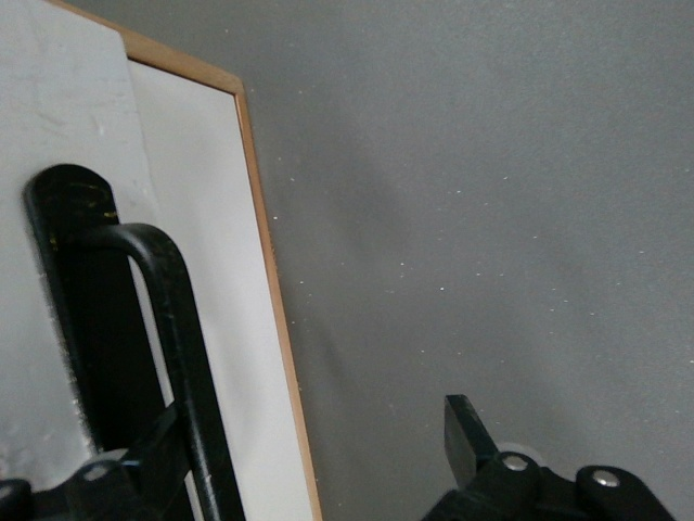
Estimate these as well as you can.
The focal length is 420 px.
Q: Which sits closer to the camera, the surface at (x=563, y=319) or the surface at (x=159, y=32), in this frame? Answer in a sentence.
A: That's the surface at (x=563, y=319).
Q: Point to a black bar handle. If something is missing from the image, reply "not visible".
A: (x=179, y=315)
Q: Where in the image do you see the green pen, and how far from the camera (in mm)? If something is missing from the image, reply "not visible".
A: not visible
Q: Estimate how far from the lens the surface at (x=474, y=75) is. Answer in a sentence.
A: The camera is 235 millimetres from the surface at (x=474, y=75).
